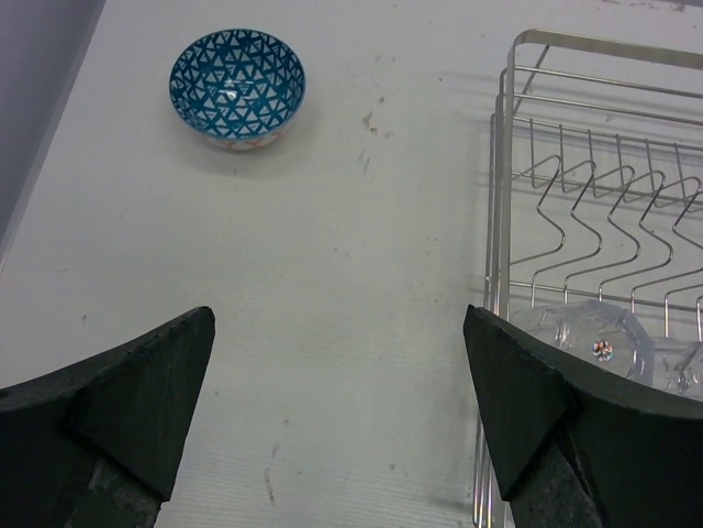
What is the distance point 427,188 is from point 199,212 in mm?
216

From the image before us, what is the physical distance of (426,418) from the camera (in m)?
0.355

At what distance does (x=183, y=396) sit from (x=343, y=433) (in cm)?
25.1

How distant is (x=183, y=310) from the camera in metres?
0.366

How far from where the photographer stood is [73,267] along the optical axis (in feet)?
1.214

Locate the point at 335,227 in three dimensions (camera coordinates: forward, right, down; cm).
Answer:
(39.8, -2.1, -3.7)

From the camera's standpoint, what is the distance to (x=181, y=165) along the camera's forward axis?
0.404 m

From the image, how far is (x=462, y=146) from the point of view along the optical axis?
0.432m

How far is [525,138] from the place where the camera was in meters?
0.438

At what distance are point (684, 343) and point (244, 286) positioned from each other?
14.38 inches

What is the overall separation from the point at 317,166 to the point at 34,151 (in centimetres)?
26.8

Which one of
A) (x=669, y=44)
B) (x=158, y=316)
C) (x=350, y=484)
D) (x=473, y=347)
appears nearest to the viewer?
(x=473, y=347)

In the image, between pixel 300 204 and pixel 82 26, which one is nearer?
pixel 300 204

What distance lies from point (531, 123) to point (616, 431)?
43.5 cm

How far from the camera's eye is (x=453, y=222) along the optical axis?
407 millimetres

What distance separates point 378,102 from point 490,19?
0.177m

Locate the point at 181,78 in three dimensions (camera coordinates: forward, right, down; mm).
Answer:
(376, -156, -167)

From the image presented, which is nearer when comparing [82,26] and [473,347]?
[473,347]

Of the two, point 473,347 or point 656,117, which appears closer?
point 473,347

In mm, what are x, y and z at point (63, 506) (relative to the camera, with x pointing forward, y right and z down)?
(72, -50, 41)

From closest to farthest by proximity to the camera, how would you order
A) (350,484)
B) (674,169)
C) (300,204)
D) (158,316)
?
(350,484), (158,316), (300,204), (674,169)

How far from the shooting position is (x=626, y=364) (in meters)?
0.265

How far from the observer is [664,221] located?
422mm
